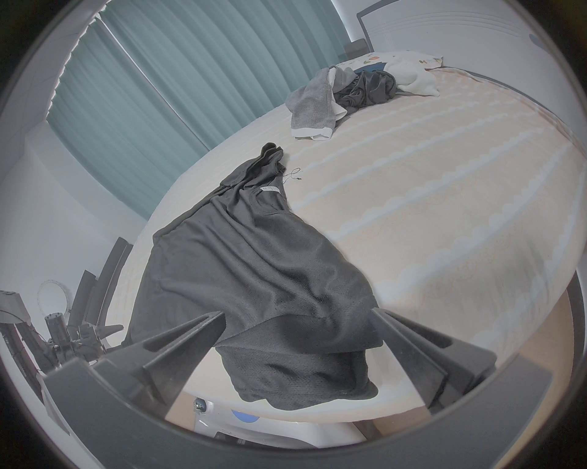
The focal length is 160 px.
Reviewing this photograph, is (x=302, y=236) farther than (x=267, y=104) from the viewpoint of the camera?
No

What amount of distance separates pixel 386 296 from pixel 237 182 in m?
0.334

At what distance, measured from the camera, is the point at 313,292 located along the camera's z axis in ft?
0.440

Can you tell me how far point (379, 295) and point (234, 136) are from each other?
3.993 ft

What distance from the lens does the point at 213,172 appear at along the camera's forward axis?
1.942ft

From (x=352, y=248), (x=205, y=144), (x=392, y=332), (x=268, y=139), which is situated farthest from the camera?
(x=205, y=144)

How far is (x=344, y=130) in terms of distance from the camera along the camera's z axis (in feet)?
0.977

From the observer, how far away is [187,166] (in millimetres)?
1500

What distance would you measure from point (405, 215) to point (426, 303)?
0.287 feet

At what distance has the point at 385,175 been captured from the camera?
181 millimetres

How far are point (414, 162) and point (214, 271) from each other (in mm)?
326

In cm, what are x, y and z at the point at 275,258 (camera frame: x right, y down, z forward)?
(-2.0, 2.7, 17.8)

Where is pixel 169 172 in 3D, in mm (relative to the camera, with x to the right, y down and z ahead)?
(-1473, -728, 1508)

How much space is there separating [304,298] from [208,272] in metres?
0.172

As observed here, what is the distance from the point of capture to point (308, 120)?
32.1cm

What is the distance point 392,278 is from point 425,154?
186mm

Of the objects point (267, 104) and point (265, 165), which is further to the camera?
point (267, 104)

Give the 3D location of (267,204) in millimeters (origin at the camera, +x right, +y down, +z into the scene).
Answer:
(-40, -46, 245)

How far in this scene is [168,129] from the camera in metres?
1.148

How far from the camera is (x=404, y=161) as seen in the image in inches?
7.01

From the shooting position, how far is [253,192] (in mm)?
277

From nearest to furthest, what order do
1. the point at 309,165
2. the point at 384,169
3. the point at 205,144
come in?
the point at 384,169
the point at 309,165
the point at 205,144

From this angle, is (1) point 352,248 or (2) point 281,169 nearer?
(1) point 352,248
